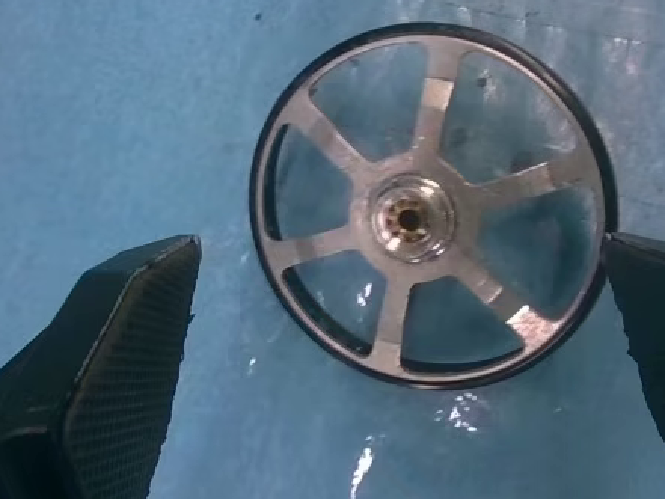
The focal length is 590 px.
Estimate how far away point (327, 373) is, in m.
0.165
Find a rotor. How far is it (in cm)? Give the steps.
Position in the image: (436, 205)
Opposite edges: (251, 205), (614, 205)
Apparent span = 614 - 251 = 363 px
Actual span: about 8.1 cm
Distance = focal length * actual span / apparent span = 590 * 8.1 / 363 = 13.2 cm
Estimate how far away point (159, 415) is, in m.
0.083
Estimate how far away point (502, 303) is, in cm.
12.8
